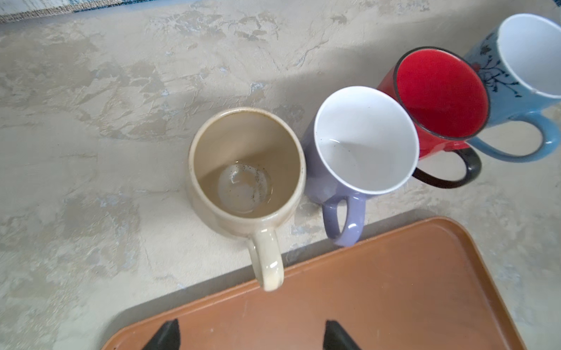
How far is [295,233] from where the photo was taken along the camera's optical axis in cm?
25.4

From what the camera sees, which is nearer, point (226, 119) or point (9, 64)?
point (226, 119)

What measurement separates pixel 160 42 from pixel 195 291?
0.913ft

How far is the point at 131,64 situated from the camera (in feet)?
0.88

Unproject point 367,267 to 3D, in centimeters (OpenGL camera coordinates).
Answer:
(8.7, -8.9, -25.5)

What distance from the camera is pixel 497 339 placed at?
26.2 cm

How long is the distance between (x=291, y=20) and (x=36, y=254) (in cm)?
38.8

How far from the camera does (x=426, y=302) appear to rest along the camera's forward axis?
0.26 meters

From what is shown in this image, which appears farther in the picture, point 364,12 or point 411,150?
point 364,12

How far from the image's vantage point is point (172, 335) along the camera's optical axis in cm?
8.1

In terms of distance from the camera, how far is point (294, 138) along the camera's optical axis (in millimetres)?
185

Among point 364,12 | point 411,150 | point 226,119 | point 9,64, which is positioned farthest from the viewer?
point 364,12

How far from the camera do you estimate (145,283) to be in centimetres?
21.1

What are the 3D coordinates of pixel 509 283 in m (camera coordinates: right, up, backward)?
(0.242, -0.108, -0.287)

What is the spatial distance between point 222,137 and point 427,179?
20.9cm

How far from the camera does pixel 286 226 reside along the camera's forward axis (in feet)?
0.83

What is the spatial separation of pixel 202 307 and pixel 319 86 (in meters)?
0.27

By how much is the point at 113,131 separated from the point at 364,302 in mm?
313

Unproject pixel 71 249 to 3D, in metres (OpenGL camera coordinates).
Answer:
(-0.201, -0.068, -0.204)

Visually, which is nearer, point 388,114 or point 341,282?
point 388,114

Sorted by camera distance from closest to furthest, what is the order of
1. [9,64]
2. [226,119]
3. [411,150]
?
[226,119]
[411,150]
[9,64]

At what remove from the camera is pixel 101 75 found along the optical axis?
258 millimetres

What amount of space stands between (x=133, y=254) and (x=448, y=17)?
51.7 centimetres
